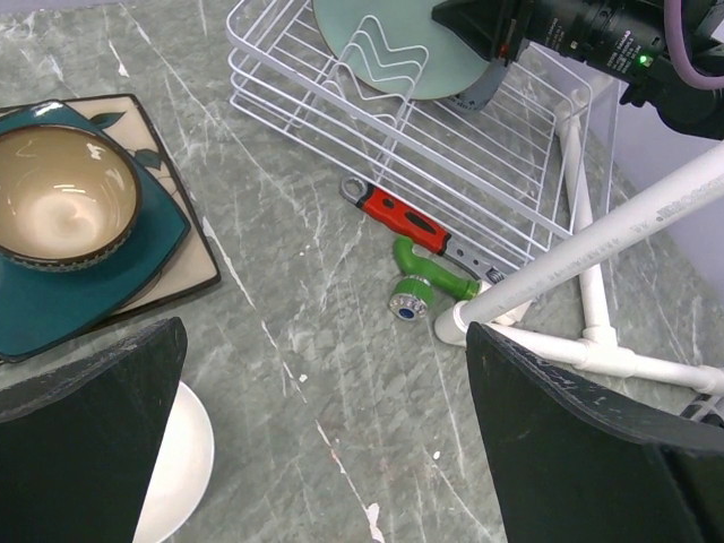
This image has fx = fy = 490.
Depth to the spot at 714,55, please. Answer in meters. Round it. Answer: 0.36 m
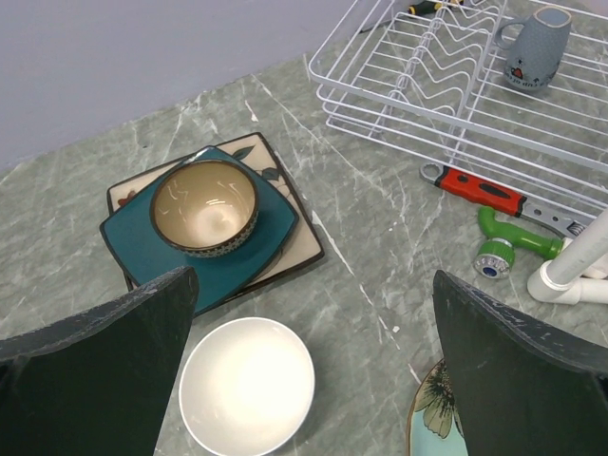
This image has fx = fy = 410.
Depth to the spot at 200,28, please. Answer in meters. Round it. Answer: 0.56 m
